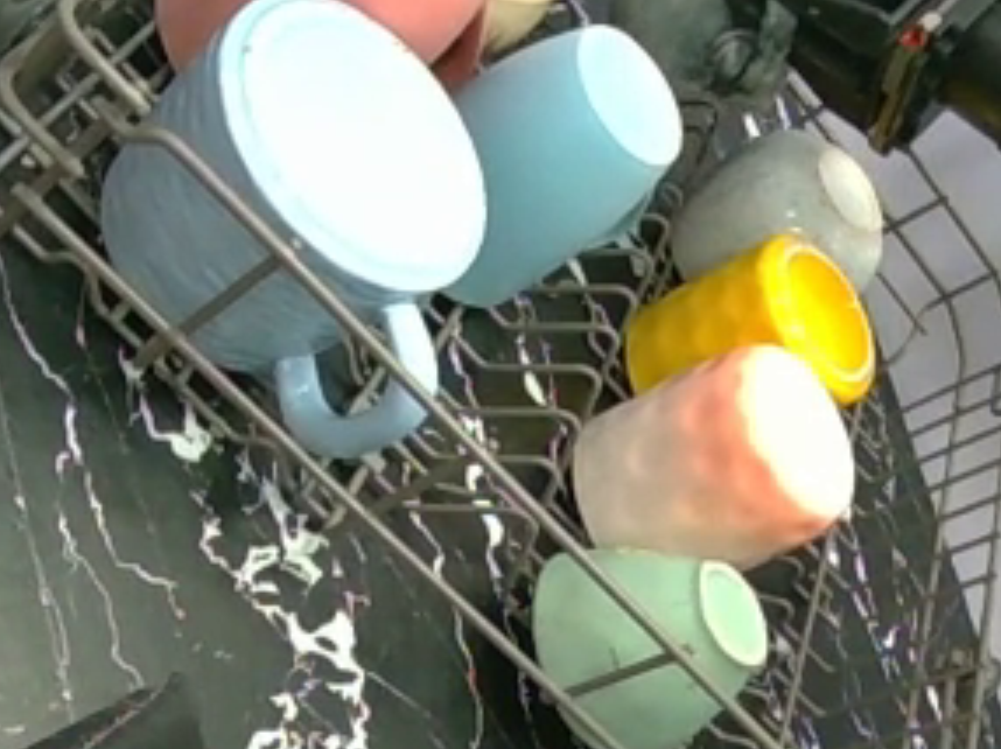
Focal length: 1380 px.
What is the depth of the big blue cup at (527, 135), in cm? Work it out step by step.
Real span ~ 7.6 cm
Edges: (490, 71), (592, 246)
Apparent span = sqrt((592 - 490)**2 + (246 - 71)**2) = 203 px
Distance from the camera = focal length * real span / apparent span = 1380 * 7.6 / 203 = 51.7 cm
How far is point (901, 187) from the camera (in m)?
0.903
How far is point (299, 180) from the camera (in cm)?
39.5
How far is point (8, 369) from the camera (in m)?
0.414
